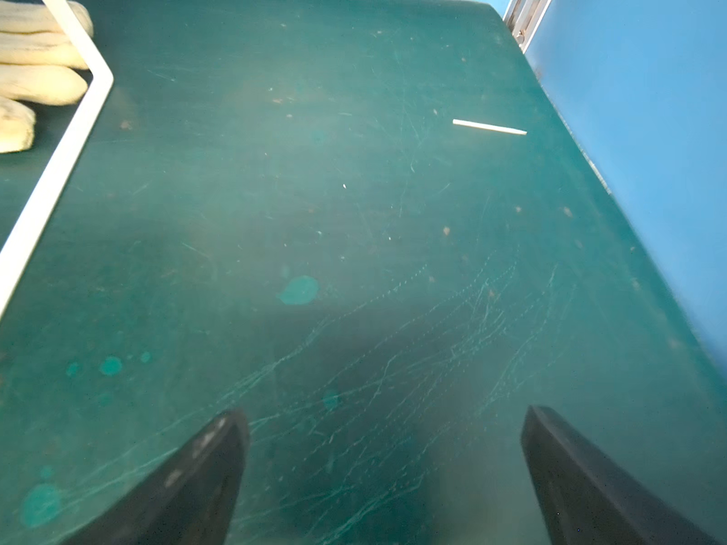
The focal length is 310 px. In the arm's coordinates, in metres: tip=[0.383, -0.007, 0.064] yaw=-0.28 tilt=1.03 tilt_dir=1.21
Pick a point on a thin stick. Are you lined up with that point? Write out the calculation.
Thin stick: at (487, 127)
Where the gripper would land if lowered vertically: (366, 443)
Offset right in the picture: about 0.093 m
Offset up in the picture: about 0.218 m
Picture right, in the arm's axes = (cos(yaw), sin(yaw)) = (cos(-0.28), sin(-0.28)) = (0.961, -0.276)
Picture up, in the arm's axes = (-sin(yaw), cos(yaw)) = (0.276, 0.961)
Move = offset right * picture right + offset up * picture up = 0.093 * (0.961, -0.276) + 0.218 * (0.276, 0.961) = (0.150, 0.184) m
Target = tip + move = (0.383, -0.007) + (0.150, 0.184) = (0.533, 0.177) m
Distance to move = sqrt(0.150^2 + 0.184^2) = 0.237 m
Lined up (within 0.02 m)? 0.237 >= 0.02, so no
